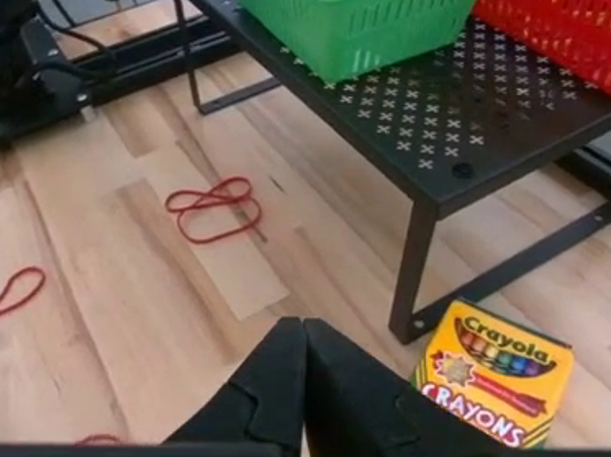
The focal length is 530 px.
[INFO] left/right shift for the crayon box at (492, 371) (centimeters): right: 12.0
[INFO] vertical TCP jog to the crayon box in wrist frame (centimeters): down: 11.4
[INFO] the crayon box distance along gripper axis (centimeters): 15.8
